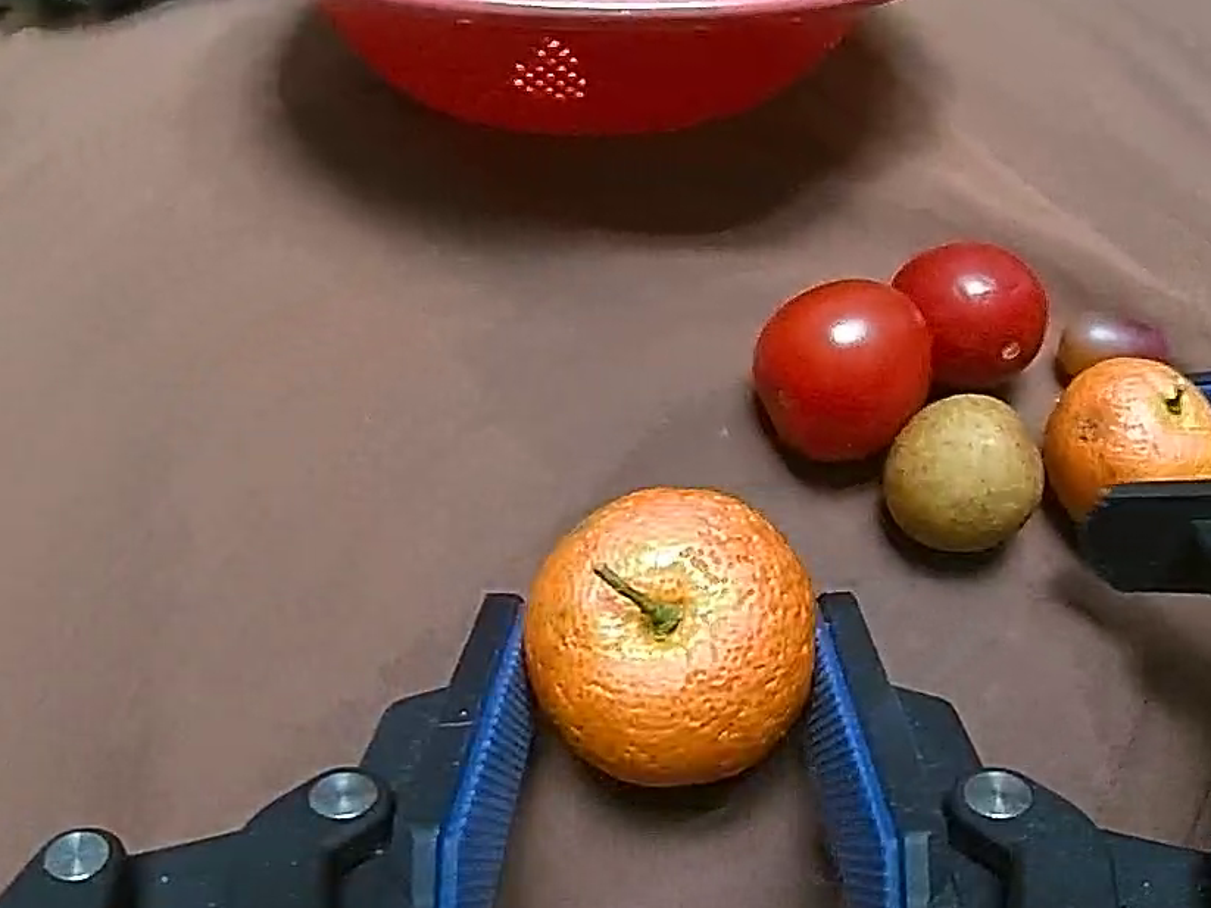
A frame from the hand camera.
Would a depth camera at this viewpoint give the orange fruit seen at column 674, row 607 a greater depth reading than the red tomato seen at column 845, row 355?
no
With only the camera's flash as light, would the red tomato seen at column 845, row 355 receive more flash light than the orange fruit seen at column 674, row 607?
no
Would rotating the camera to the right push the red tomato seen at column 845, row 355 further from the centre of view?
no
